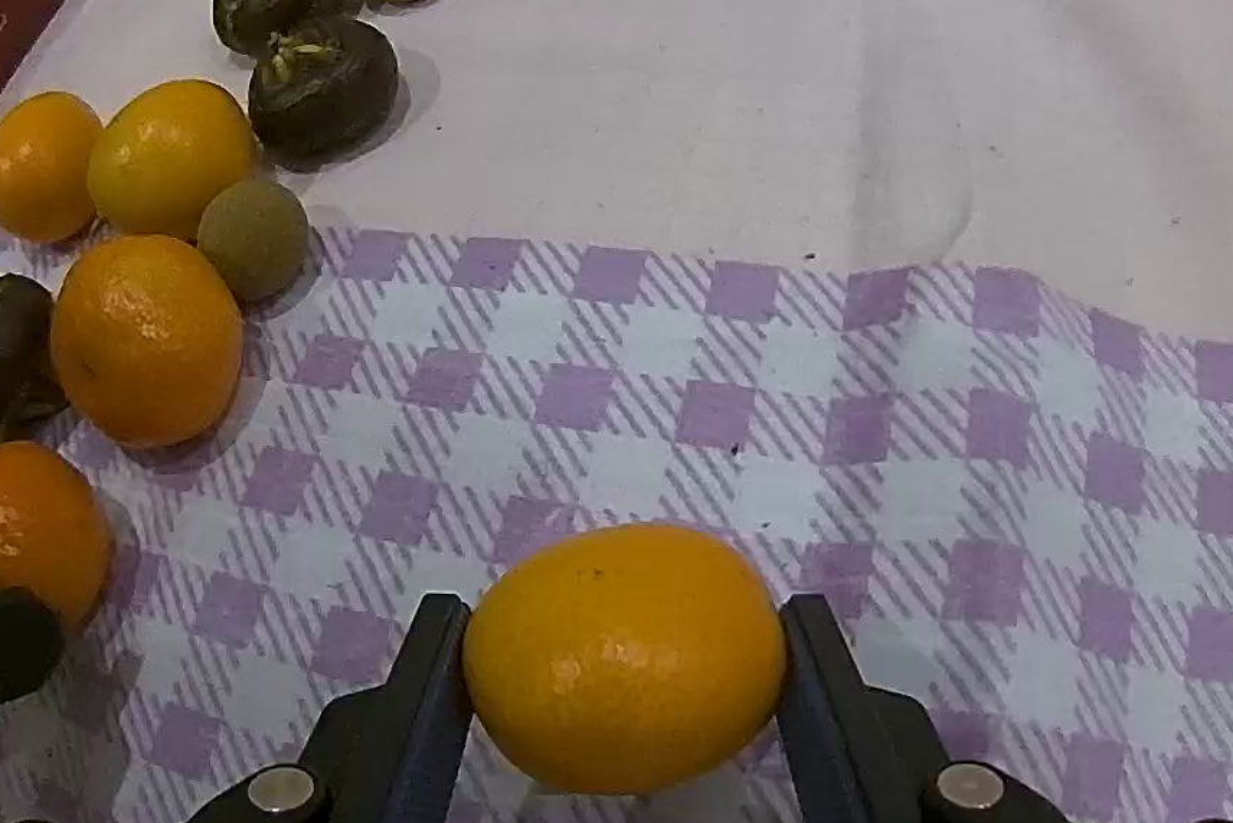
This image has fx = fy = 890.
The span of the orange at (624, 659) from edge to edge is 4 cm.
